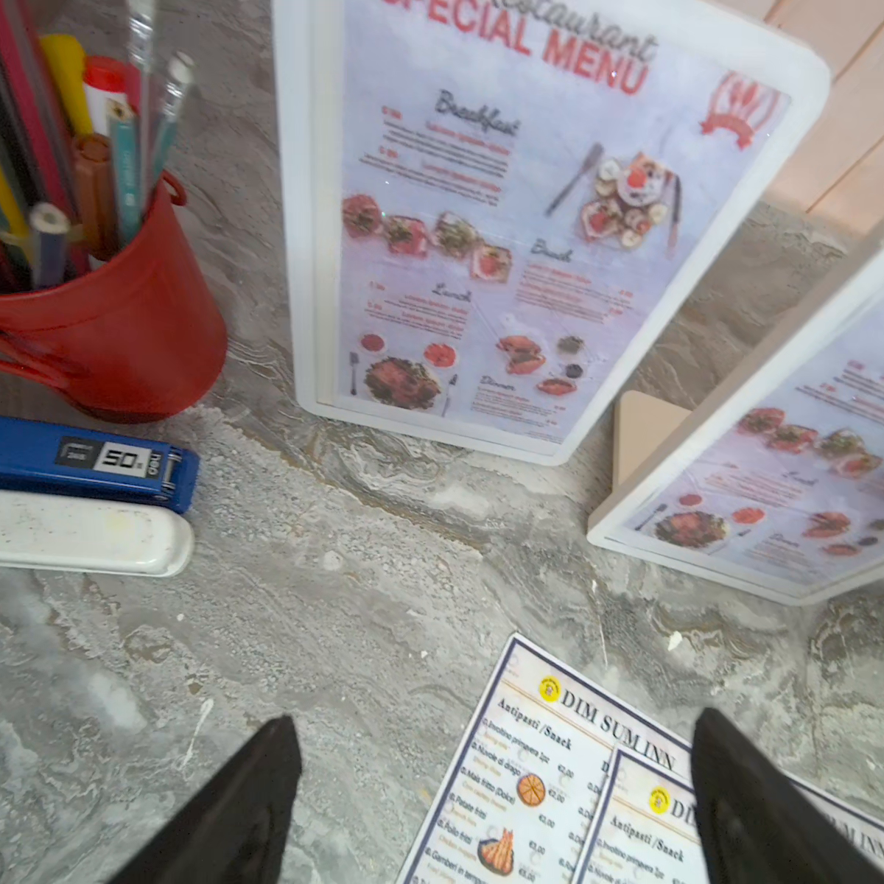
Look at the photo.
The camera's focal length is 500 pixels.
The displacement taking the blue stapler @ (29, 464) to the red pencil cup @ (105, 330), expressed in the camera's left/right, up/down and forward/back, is 47 millimetres to the right, 50 millimetres up and 18 millimetres back.
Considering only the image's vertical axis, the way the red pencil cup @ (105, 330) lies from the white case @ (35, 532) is up.
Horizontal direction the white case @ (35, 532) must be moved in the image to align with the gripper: right.
